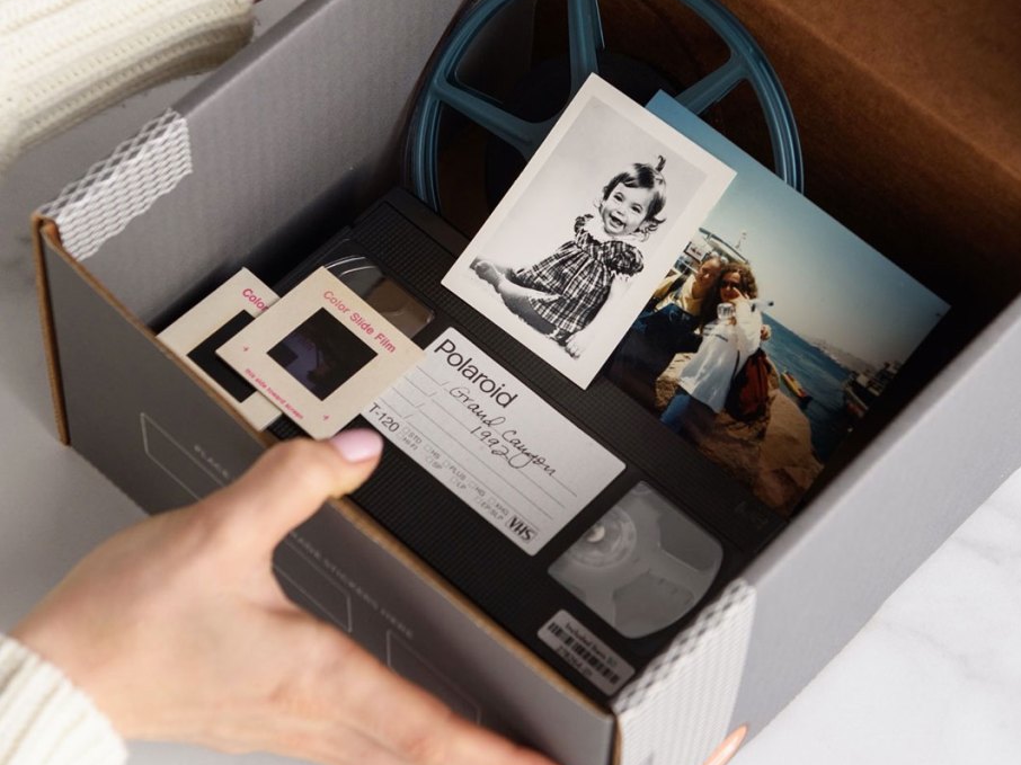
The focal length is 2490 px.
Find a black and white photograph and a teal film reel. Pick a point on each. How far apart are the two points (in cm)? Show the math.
Black and white photograph: at (587, 229), depth ≈ 91.8 cm
Teal film reel: at (583, 64), depth ≈ 94.1 cm
Offset in the image plane ≈ 6.3 cm
Depth offset = 94.1 - 91.8 = 2.3 cm
Straight-line distance = √(offset in the image plane² + depth offset²) = √(6.3² + 2.3²) = 6.7 cm
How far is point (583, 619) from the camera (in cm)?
84.5
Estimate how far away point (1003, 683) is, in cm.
92.3
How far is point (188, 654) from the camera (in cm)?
76.1
